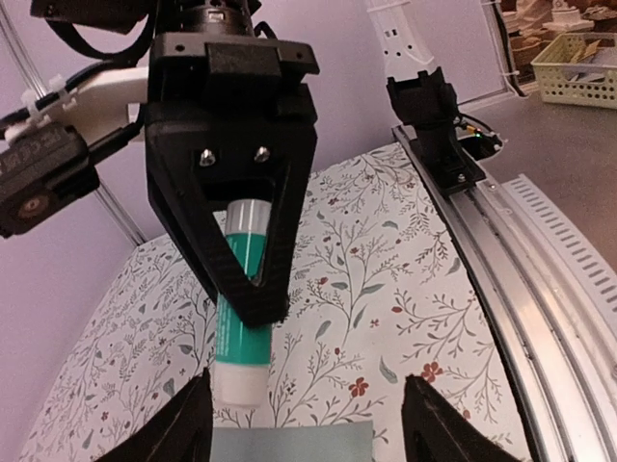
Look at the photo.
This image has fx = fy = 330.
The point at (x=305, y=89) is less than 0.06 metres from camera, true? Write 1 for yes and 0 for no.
0
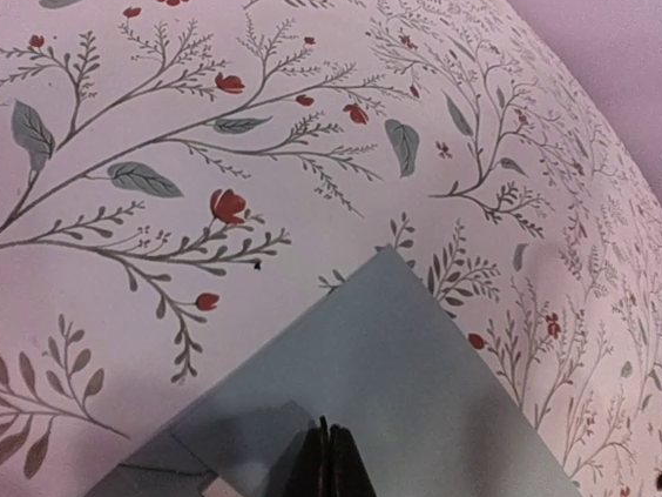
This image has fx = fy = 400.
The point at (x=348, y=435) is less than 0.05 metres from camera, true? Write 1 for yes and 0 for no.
0
